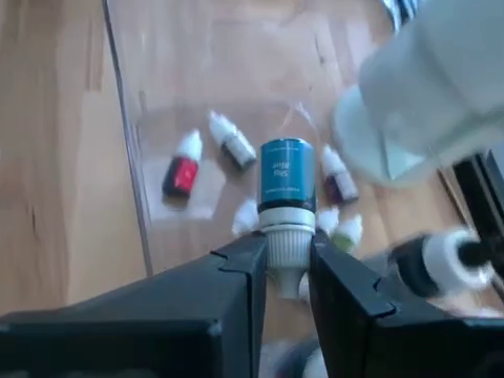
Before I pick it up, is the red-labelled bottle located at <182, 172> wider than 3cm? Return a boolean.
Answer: false
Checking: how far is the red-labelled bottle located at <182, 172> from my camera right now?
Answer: 23.1cm
